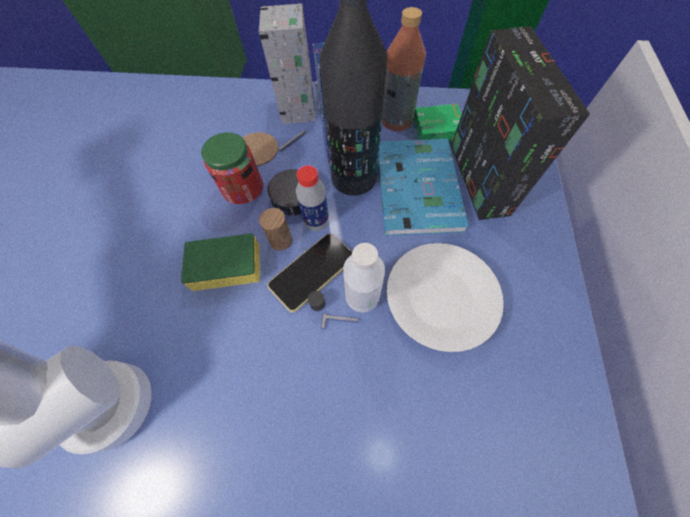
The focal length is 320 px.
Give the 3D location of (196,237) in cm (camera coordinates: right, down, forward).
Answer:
(-26.5, -3.8, 57.0)

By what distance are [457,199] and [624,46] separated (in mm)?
2460

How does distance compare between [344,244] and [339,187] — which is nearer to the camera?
[344,244]

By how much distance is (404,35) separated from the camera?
0.52 m

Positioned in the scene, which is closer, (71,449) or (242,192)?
(71,449)

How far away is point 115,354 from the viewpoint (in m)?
0.48

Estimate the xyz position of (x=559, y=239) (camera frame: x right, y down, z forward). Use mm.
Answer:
(366, -33, 548)

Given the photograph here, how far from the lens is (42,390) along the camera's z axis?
328 millimetres

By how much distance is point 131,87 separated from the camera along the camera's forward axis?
2.489 ft

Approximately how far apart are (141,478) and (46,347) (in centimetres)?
25.7

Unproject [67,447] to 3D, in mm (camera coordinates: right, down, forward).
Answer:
(-346, 236, 400)

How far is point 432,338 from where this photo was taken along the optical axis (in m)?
0.47

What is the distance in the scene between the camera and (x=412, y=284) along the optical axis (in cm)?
51.5

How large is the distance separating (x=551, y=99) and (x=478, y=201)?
0.20 meters

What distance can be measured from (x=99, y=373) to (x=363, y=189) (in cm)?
47.0

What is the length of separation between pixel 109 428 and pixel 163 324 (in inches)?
5.83

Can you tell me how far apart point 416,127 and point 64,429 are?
719 mm

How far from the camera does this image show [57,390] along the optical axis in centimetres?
33.1

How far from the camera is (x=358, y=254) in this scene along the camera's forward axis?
38.0 centimetres

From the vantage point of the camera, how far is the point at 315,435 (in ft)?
1.41

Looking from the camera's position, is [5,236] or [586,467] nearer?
[586,467]
